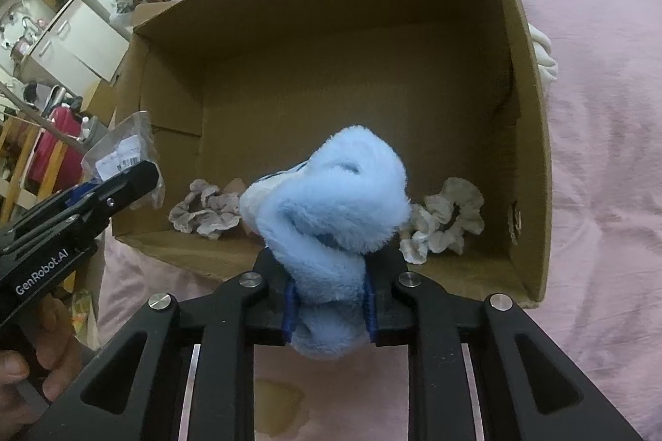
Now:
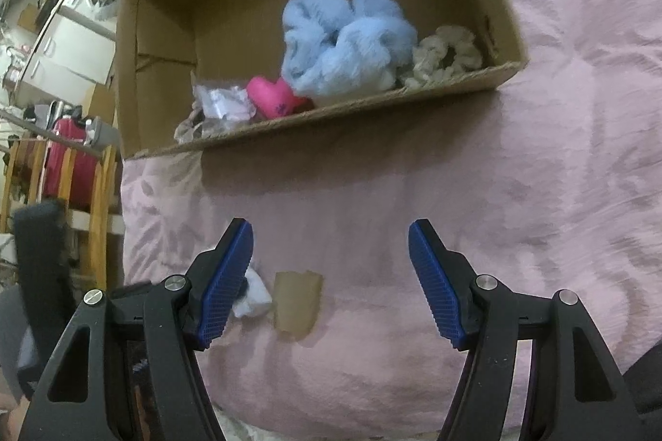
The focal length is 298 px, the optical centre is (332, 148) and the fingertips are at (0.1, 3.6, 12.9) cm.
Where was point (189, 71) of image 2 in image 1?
[192, 143]
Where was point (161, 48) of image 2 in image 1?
[165, 117]
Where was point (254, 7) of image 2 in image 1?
[266, 98]
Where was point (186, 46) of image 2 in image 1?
[193, 114]
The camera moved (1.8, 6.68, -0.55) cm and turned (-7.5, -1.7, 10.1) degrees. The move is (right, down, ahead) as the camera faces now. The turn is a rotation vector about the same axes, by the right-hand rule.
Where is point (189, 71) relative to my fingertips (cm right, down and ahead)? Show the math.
Match in image 1: (192, 143)
Lens distortion: too large to triangulate
Depth ≈ 28.7 cm
Right of the camera ≈ -15.4 cm
Down from the camera ≈ -8.3 cm
Offset = (right, down, depth) - fingertips = (-15.4, -8.3, 28.7) - (0.1, 3.6, 12.9) = (-15.5, -11.9, 15.8) cm
Between the fingers? no
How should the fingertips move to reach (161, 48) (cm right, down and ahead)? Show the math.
Match in image 1: (165, 117)
Lens distortion: too large to triangulate
Depth ≈ 25.2 cm
Right of the camera ≈ -17.3 cm
Down from the camera ≈ -10.1 cm
Offset = (right, down, depth) - fingertips = (-17.3, -10.1, 25.2) - (0.1, 3.6, 12.9) = (-17.4, -13.7, 12.3) cm
Between the fingers? no
